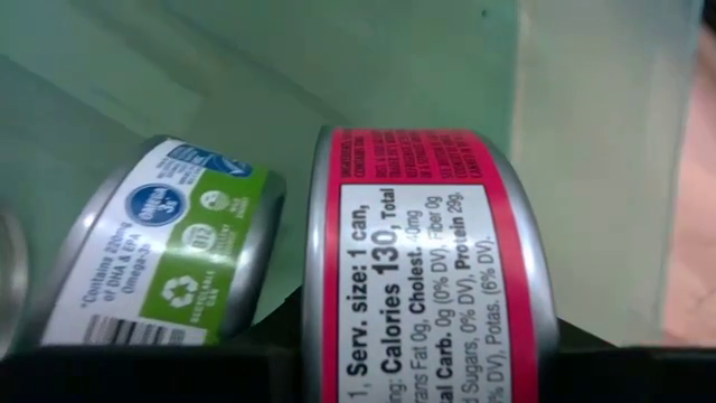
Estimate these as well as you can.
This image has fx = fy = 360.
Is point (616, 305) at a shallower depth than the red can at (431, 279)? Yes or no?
No
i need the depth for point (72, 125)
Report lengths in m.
0.128 meters.
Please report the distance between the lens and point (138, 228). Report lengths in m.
Maybe 0.070 meters.
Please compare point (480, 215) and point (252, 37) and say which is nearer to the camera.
Looks like point (480, 215).
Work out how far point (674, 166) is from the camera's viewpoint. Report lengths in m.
It's about 0.183 meters away.
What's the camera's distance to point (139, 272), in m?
Point (139, 272) sits about 0.067 meters away.
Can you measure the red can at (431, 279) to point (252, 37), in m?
It's about 0.120 meters.
